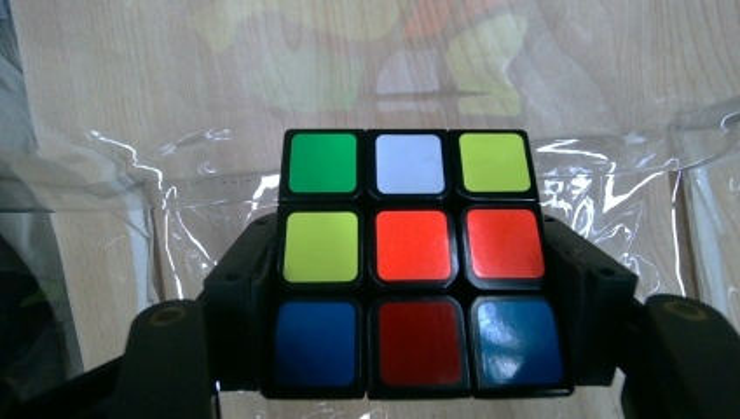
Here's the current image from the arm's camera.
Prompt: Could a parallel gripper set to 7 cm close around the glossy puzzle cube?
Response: yes

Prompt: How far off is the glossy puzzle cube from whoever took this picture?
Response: 7.3 cm

